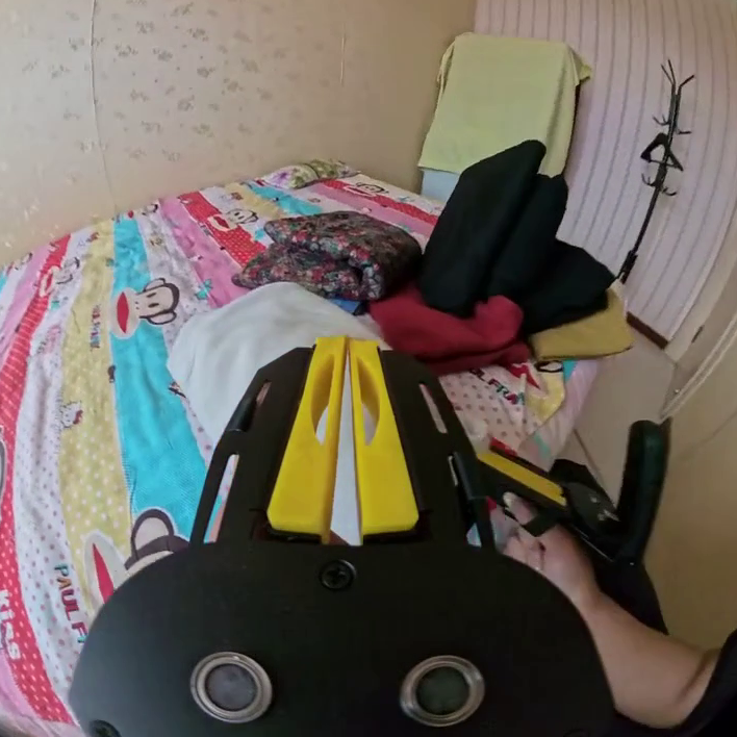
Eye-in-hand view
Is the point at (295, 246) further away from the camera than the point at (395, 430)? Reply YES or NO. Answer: YES
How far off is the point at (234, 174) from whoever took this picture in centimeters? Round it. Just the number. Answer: 106
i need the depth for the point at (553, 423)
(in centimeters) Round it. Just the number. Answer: 40
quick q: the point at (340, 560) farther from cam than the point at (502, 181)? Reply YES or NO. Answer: NO
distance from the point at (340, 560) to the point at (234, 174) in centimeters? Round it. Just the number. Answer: 148
